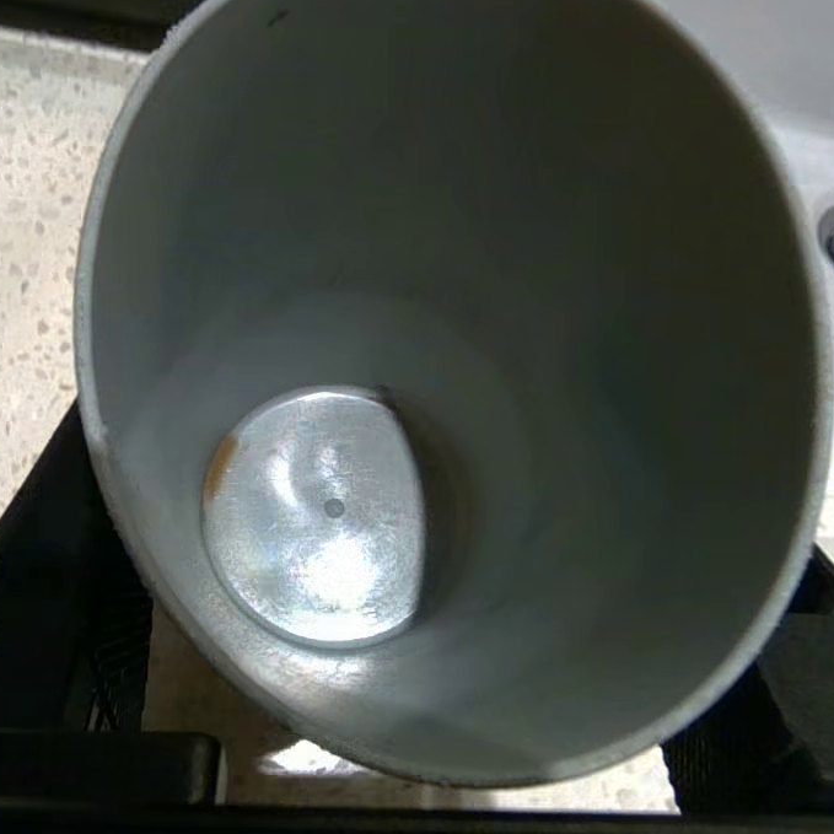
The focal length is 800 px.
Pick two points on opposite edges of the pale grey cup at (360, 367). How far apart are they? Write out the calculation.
Real span ≈ 7.3 cm
Opposite edges: (77, 367), (827, 367)
Apparent span = 827 − 77 = 750 px
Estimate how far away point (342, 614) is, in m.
0.150
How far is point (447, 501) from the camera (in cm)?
15.8
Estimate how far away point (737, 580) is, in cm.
8.1
